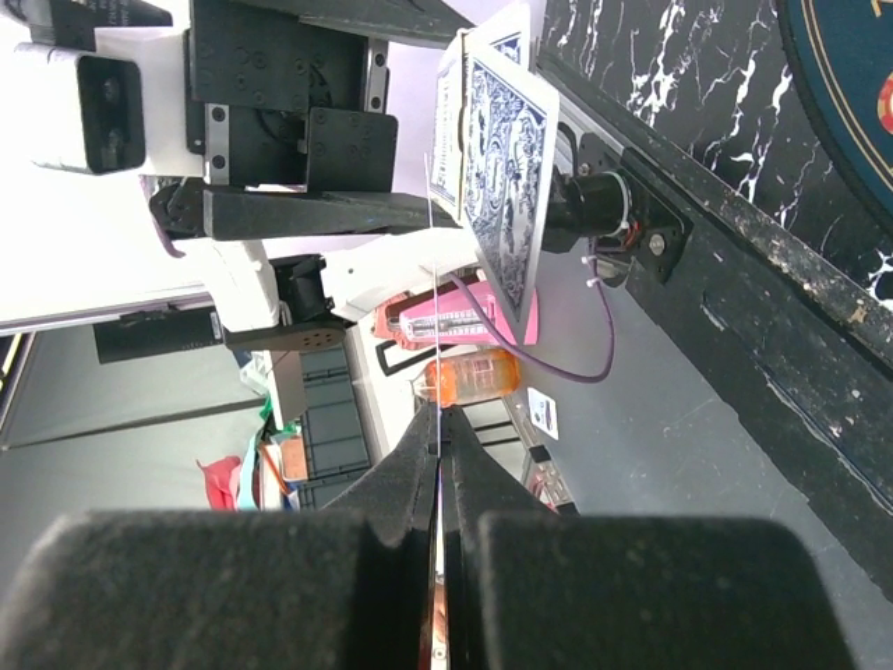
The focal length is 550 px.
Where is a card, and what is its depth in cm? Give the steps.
Pixel: (509, 115)
Edges: (499, 302), (513, 64)
Span in pixels = √((513 − 499)² + (302 − 64)²) = 238 px
Physical span ≈ 6.3 cm
Distance = focal length × physical span / span in pixels = 550 × 6.3 / 238 = 14.6 cm
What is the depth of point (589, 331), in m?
0.68
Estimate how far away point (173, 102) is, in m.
0.23
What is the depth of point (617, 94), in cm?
54.5
